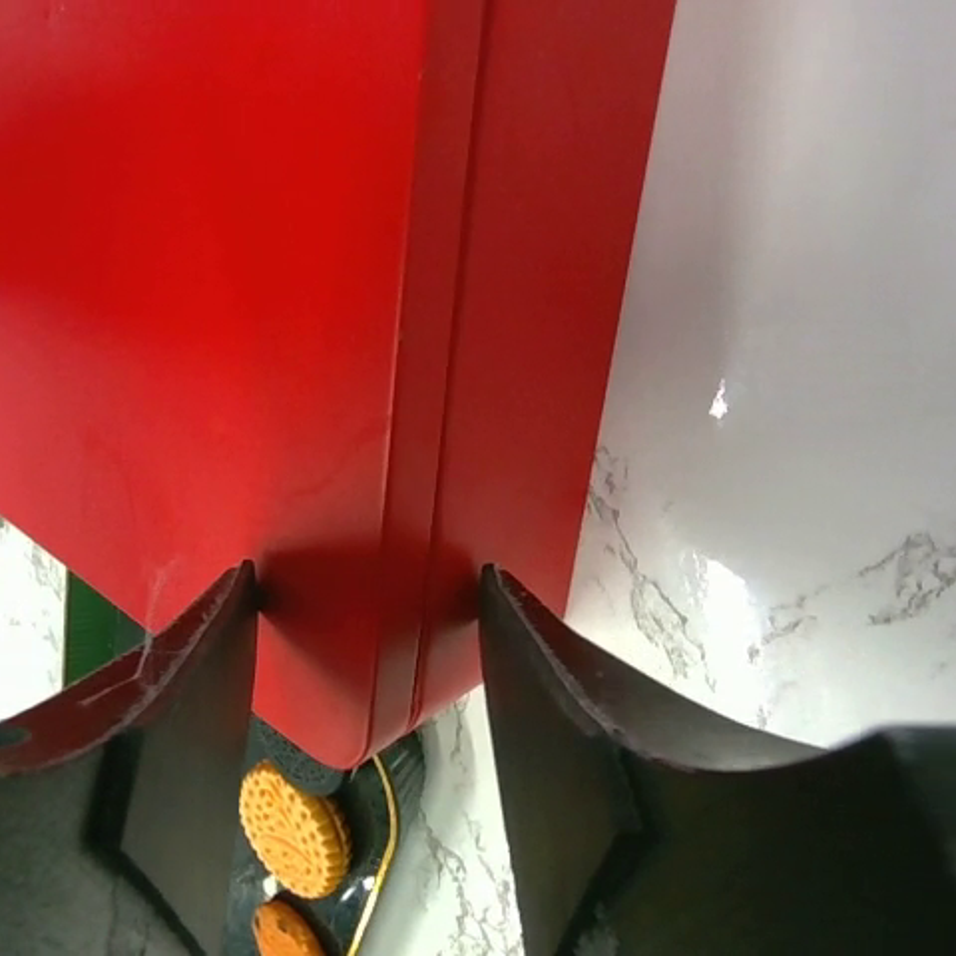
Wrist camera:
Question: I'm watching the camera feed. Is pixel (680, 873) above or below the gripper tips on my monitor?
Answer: Below.

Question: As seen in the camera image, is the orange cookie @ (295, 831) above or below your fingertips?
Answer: Below.

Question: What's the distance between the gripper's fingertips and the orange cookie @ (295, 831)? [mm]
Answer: 146 mm.

